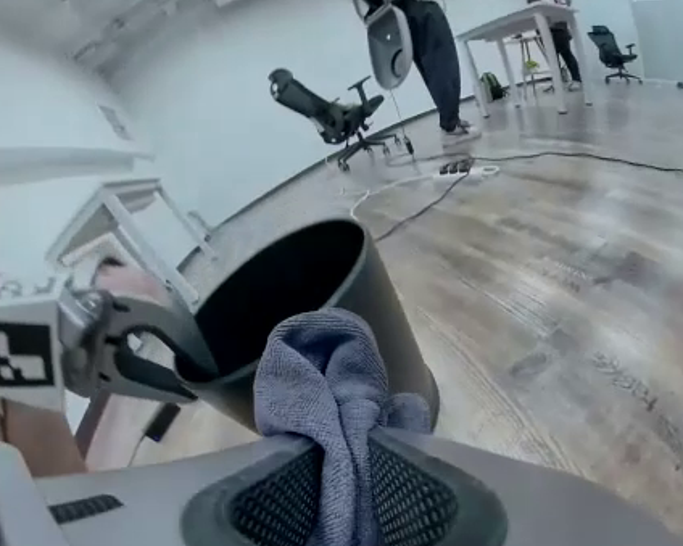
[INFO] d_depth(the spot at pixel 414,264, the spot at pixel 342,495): 509 mm
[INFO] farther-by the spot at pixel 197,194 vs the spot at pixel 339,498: 3225 mm
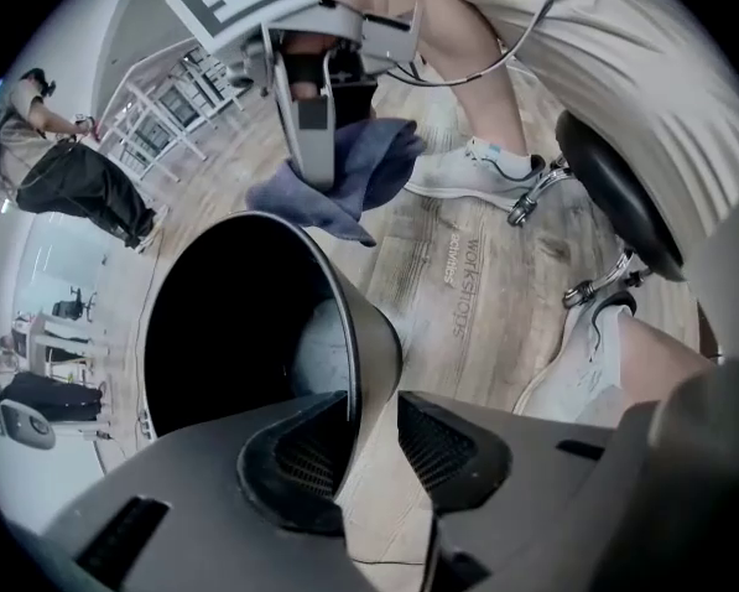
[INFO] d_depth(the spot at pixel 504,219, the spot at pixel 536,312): 62 mm
